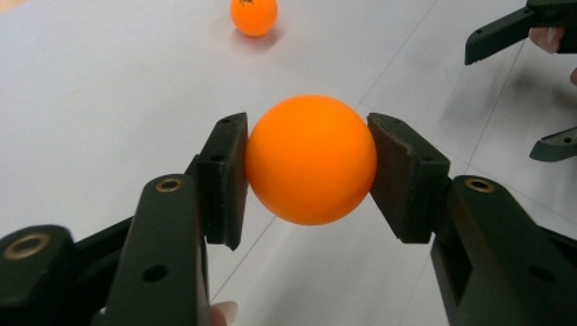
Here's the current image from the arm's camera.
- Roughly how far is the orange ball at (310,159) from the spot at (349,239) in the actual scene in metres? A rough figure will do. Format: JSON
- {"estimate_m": 0.11}
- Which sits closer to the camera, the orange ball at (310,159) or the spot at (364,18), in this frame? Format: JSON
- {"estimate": "orange ball at (310,159)"}
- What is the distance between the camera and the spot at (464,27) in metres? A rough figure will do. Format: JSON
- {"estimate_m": 0.29}
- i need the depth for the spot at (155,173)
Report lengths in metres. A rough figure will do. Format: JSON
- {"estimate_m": 0.20}
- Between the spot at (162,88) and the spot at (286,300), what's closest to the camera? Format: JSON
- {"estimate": "spot at (286,300)"}
